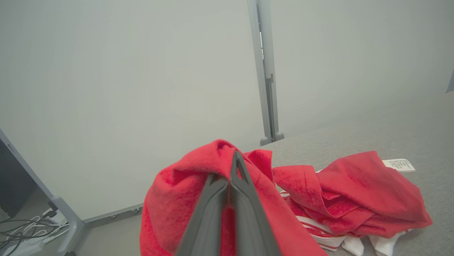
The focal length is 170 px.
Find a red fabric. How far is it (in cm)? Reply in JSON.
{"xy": [358, 196], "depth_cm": 20.5}
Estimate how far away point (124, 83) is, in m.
0.605
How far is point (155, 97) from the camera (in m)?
0.648
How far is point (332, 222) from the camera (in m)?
0.213
